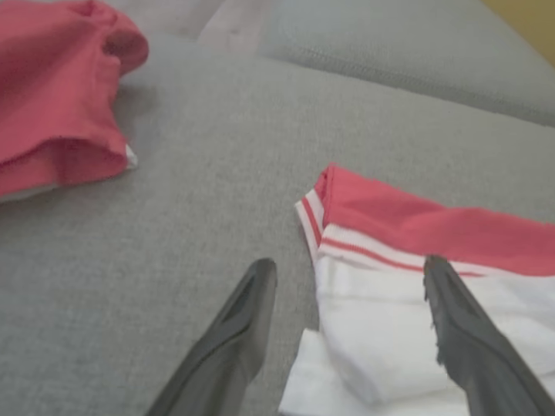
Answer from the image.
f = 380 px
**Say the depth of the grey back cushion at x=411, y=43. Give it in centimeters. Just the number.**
55.0

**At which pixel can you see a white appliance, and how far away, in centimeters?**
no white appliance visible

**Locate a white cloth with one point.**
x=388, y=342

